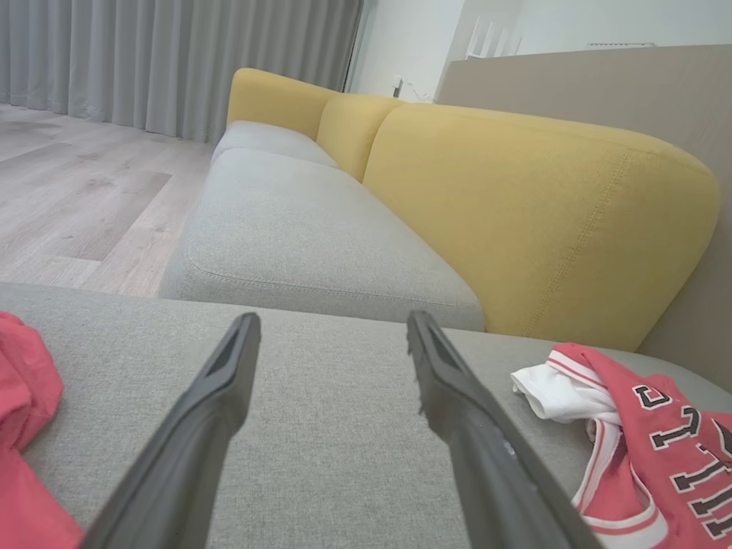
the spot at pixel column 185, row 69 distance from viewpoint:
3044 millimeters.
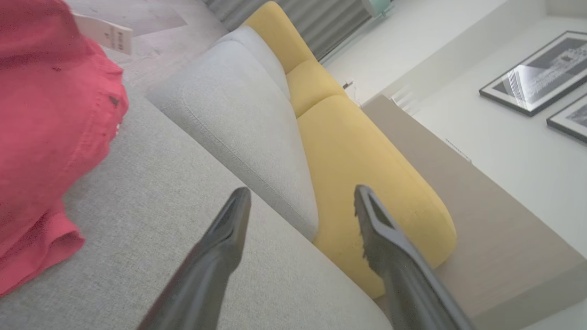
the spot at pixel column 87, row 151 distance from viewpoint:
172 millimeters.
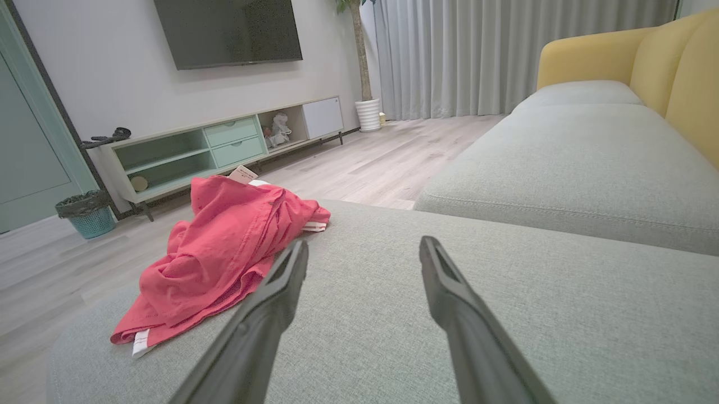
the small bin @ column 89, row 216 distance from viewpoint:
1585 millimeters.
